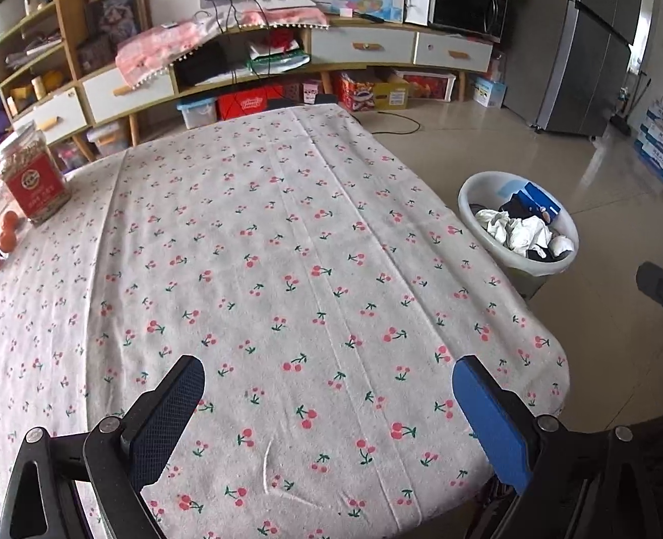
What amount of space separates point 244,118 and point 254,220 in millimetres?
261

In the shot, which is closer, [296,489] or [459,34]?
[296,489]

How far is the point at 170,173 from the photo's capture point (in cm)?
37.0

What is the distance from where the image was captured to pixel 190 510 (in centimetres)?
14.4

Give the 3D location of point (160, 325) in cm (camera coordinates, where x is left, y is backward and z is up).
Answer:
(14.5, -23.2, -4.7)

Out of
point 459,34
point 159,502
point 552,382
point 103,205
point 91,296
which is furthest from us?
point 459,34

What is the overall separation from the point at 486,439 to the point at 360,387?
138 mm

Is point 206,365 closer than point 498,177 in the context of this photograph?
Yes

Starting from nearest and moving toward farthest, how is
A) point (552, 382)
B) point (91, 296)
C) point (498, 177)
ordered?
point (552, 382), point (91, 296), point (498, 177)

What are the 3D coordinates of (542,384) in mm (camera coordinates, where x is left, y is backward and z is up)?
(-176, -202, -95)

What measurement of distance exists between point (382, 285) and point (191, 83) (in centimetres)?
116.2

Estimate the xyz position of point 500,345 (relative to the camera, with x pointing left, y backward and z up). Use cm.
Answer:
(-14.2, -22.7, -6.3)

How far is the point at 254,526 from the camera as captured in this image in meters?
0.143

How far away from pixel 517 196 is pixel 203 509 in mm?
475

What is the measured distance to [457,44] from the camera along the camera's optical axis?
42.10 inches

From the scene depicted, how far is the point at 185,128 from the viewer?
1104mm

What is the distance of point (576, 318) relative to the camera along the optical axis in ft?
1.960

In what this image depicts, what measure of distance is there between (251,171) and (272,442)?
1.010 ft

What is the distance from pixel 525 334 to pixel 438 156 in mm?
895

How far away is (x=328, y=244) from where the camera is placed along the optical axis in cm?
29.2

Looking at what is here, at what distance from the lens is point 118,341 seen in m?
0.219

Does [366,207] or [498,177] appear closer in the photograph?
[366,207]

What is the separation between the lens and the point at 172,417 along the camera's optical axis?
78 millimetres
